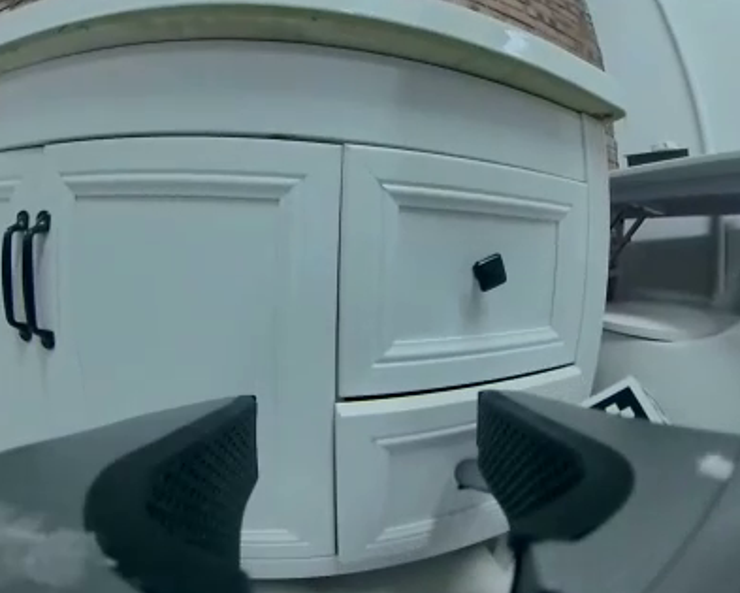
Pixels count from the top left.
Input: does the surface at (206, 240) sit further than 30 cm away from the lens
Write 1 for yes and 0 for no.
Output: 0
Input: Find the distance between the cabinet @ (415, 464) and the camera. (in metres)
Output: 0.281 m.
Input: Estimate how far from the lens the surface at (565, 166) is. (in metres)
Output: 0.256 m.
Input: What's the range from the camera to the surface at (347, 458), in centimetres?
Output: 25.8 cm.
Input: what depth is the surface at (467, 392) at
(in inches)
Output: 10.9 in.
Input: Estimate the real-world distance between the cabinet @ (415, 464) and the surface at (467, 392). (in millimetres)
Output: 92 mm.
